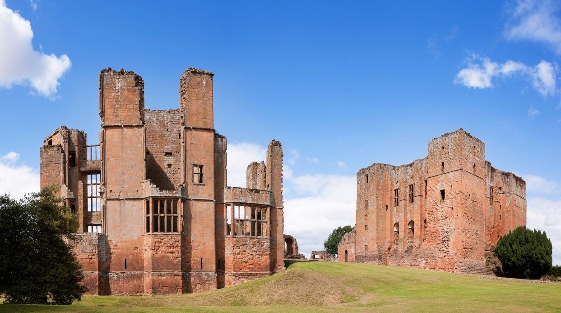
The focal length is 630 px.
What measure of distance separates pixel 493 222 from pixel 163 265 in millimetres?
41346

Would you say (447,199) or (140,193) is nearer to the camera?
(140,193)

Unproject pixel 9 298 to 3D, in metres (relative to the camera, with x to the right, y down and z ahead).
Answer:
(-13.17, 6.88, 30.65)

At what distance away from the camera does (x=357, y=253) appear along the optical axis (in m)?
78.4

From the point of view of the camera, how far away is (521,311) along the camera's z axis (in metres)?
30.7

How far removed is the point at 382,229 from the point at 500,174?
49.5 ft

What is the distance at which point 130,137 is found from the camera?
145ft

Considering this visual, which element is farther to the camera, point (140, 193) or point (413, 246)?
point (413, 246)

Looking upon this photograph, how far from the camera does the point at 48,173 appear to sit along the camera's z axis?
49783 mm

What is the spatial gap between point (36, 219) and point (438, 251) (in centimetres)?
4364

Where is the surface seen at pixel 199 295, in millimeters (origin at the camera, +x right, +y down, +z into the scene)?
(-5280, 8992, 40849)

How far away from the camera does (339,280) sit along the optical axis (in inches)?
1612

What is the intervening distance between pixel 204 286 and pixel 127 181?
9150 millimetres

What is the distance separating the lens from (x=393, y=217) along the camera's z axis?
242 ft

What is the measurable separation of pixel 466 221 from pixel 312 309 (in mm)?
35936

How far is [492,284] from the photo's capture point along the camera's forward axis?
154 feet

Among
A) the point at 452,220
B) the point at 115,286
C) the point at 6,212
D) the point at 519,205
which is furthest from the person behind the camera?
the point at 519,205

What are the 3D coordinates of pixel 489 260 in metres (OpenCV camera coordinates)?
(21.63, 10.77, 64.72)

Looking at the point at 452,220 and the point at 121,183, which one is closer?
the point at 121,183

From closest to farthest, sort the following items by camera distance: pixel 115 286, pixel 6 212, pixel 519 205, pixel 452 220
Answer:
pixel 6 212
pixel 115 286
pixel 452 220
pixel 519 205

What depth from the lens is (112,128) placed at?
44.3m

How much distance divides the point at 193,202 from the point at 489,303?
21.4m

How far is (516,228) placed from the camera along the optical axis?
65426 millimetres
